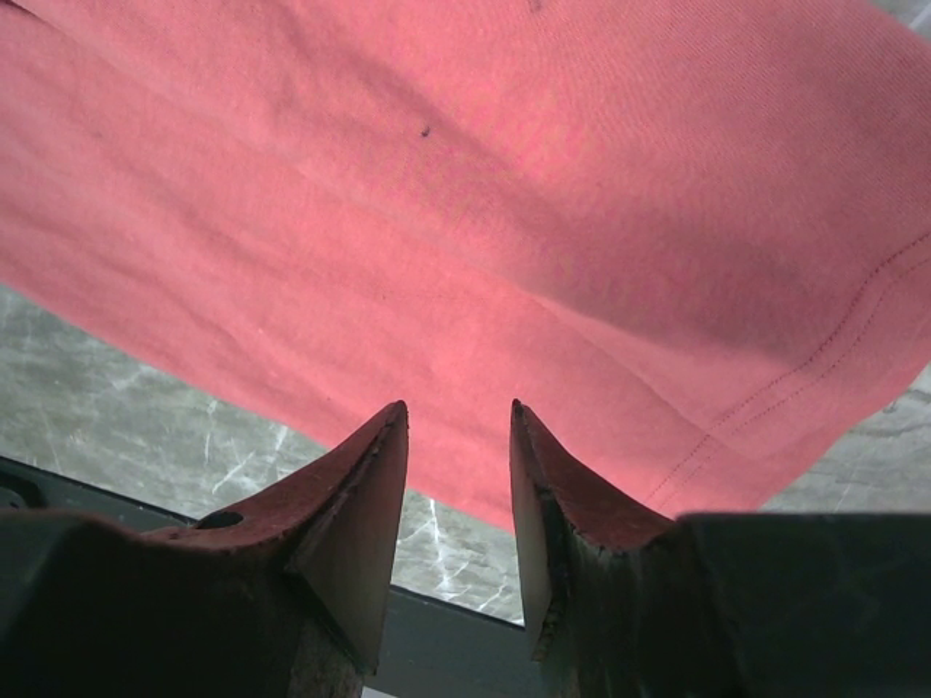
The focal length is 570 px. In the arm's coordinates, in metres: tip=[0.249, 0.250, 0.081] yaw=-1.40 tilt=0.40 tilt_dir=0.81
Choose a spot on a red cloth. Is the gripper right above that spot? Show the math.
Red cloth: at (637, 218)
Going straight down, the gripper lands at: (511, 297)
Error right in the image ~ 0.040 m
Error up in the image ~ 0.032 m
Image right, in the arm's axes = (cos(yaw), sin(yaw)) = (cos(-1.40), sin(-1.40)) = (0.170, -0.985)
Image up, in the arm's axes = (-sin(yaw), cos(yaw)) = (0.985, 0.170)
Move = error right * image right + error up * image up = 0.040 * (0.170, -0.985) + 0.032 * (0.985, 0.170) = (0.038, -0.034) m
Goal = tip + move = (0.249, 0.250) + (0.038, -0.034) = (0.287, 0.216) m
Length of the move = sqrt(0.038**2 + (-0.034)**2) = 0.051 m
Lined up (within 0.02 m)? 0.051 >= 0.02, so no
